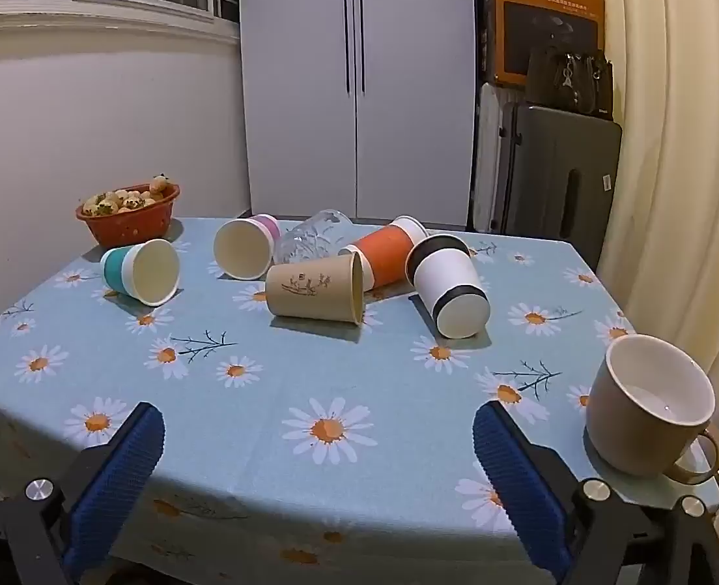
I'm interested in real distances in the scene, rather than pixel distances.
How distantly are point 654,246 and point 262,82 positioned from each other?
5.380 feet

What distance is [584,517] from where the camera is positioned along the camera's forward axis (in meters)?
0.062

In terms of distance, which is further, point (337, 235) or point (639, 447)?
point (337, 235)

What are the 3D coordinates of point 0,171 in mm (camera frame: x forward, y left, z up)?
(536, 718, 256)

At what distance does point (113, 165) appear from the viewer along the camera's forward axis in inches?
35.94

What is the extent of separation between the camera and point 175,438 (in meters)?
0.257

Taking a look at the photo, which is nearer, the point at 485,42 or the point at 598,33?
the point at 598,33

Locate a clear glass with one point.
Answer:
[310,240]

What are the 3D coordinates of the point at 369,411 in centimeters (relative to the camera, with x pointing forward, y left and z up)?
(29.5, -0.9, -9.0)

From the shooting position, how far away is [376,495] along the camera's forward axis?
0.748ft

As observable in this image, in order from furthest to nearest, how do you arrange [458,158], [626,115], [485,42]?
1. [458,158]
2. [485,42]
3. [626,115]

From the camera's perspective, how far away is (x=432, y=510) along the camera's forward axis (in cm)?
21.7

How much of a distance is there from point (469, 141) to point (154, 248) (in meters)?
1.506

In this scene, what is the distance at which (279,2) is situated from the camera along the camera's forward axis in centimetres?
137.6

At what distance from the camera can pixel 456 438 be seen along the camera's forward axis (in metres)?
0.271

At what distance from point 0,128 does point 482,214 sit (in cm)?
165.7

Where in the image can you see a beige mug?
[649,404]

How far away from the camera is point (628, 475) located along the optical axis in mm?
224

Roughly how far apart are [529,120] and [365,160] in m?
0.801
